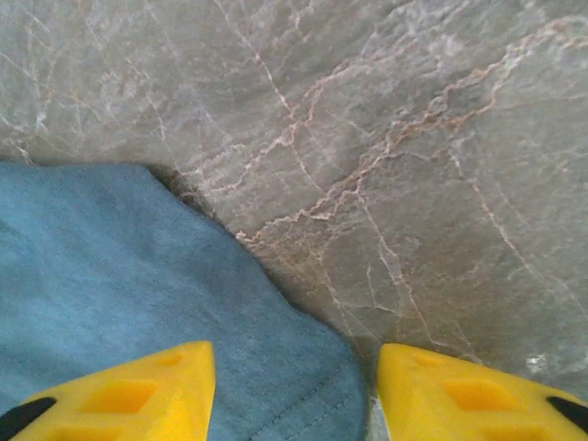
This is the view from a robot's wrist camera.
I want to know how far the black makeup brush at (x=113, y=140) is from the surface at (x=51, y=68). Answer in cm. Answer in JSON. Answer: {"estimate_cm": null}
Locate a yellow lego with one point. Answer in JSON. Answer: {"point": null}
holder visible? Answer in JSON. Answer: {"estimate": false}
Along the viewing direction, how far away is the shirt at (x=105, y=269)? Answer in cm. Answer in JSON. Answer: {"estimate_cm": 10.4}
